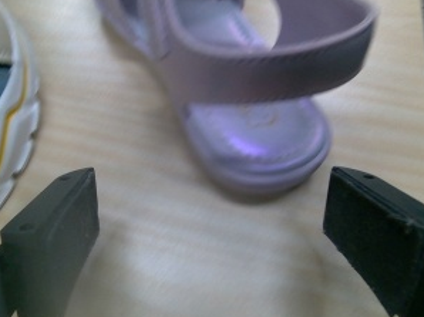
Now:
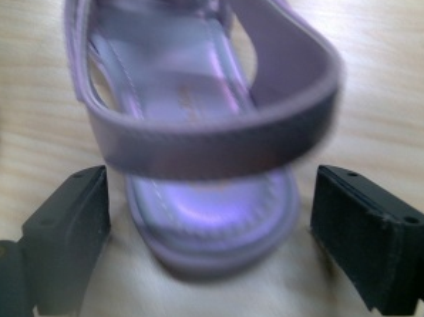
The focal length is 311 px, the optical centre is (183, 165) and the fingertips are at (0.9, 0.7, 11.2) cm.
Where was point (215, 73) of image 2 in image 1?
[237, 39]
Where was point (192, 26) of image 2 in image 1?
[208, 6]
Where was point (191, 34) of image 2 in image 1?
[209, 12]
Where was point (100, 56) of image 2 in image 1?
[137, 33]
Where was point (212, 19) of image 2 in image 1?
out of view
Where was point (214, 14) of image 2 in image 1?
out of view
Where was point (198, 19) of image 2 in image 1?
[211, 0]
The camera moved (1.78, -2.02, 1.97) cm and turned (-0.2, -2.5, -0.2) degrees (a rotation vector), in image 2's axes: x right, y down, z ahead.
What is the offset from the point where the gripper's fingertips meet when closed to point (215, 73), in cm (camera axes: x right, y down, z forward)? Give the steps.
Match in image 1: (237, 39)
Lens distortion: small
With the camera's turn undone = (237, 39) rotated by (0.2, 2.5, 0.2) degrees = (252, 37)
Parallax in x = 252 - 215 = 37 px
Pixels from centre = 252 - 183 = 69 px
Depth = (focal length * move right - pixels from centre * move ahead) / parallax = (311 * 1.78 - 69 * 1.97) / 37 = (553.58 - 135.93) / 37 = 417.65 / 37 = 11.3 cm
Right of the camera = (x - centre x) * depth / focal length = (215 - 183) * 11.3 / 311 = 1.2 cm
Down from the camera = (y - centre y) * depth / focal length = (73 - 165) * 11.3 / 311 = -3.3 cm
From the fingertips = (right, down, depth) - fingertips = (1.2, -3.3, 11.3) - (0.9, 0.7, 11.2) = (0.3, -4.0, 0.1) cm
Would closing now pinch that exact spot? no
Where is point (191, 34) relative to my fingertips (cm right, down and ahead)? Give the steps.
Match in image 1: (209, 12)
Lens distortion: small
With the camera's turn undone = (209, 12) rotated by (0.2, 2.5, 0.2) degrees = (223, 10)
Parallax in x = 223 - 191 = 32 px
Pixels from centre = 223 - 183 = 40 px
Depth = (focal length * move right - pixels from centre * move ahead) / parallax = (311 * 1.78 - 40 * 1.97) / 32 = (553.58 - 78.8) / 32 = 474.78 / 32 = 14.8 cm
Right of the camera = (x - centre x) * depth / focal length = (191 - 183) * 14.8 / 311 = 0.4 cm
Down from the camera = (y - centre y) * depth / focal length = (34 - 165) * 14.8 / 311 = -6.2 cm
From the fingertips = (right, down, depth) - fingertips = (0.4, -6.2, 14.8) - (0.9, 0.7, 11.2) = (-0.5, -6.9, 3.6) cm
Would closing now pinch that exact spot? no
